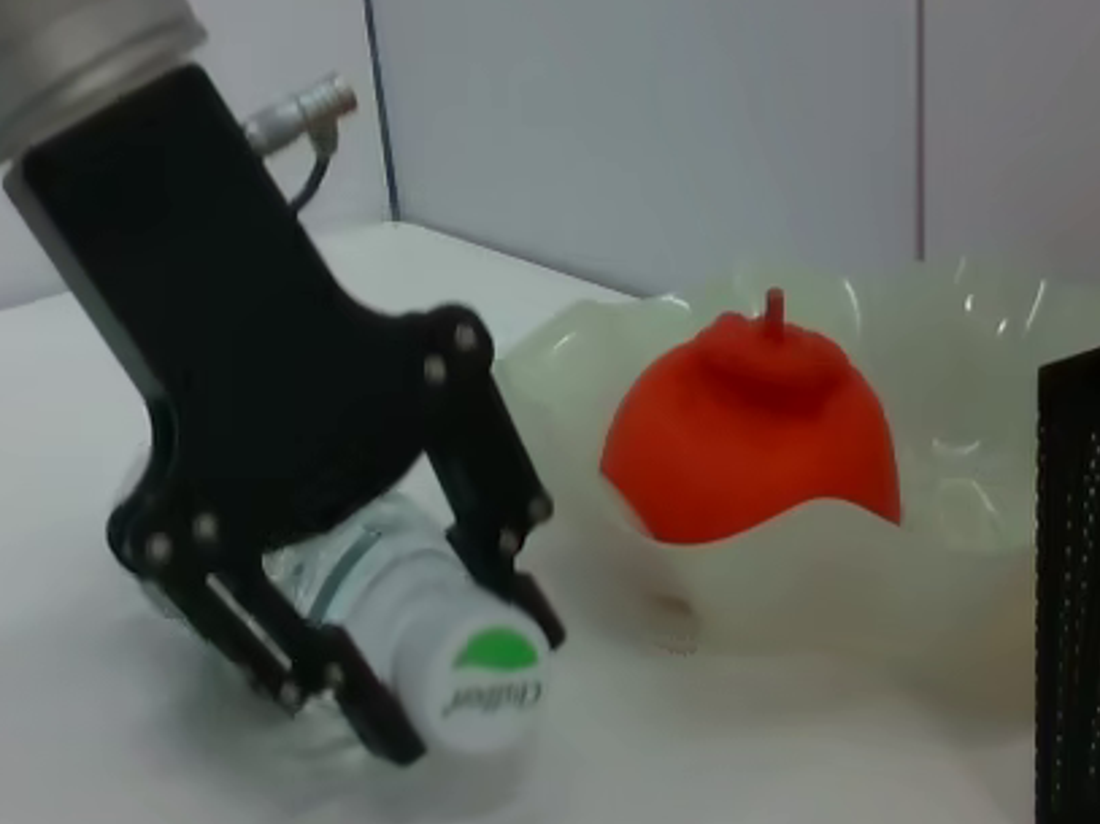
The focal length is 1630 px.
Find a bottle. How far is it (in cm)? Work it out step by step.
Location: (463, 660)
Edge pixels: (373, 672), (472, 579)
Size in pixels = sqrt((472 - 373)^2 + (672 - 579)^2) = 136 px
Actual size: about 3.0 cm
Depth = focal length * actual size / size in pixels = 1630 * 3.0 / 136 = 36.0 cm
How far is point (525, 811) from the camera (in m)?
0.378
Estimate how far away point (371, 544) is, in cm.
37.0
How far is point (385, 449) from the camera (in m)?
0.332
